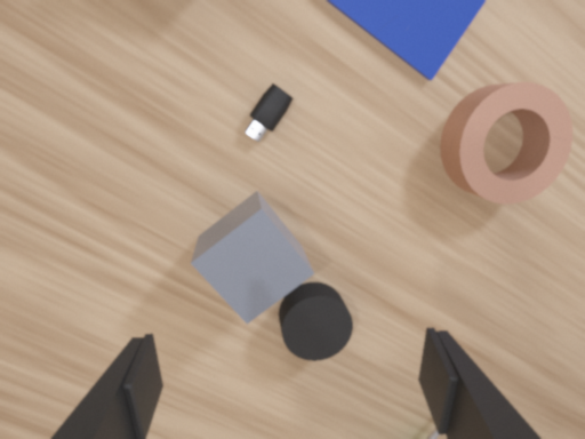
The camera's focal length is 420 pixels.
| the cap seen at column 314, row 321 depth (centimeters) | 20 |
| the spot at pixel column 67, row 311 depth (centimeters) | 20 |
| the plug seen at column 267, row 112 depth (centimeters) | 18 |
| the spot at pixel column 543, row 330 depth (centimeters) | 24 |
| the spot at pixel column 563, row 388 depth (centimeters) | 26 |
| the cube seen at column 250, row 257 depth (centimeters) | 17 |
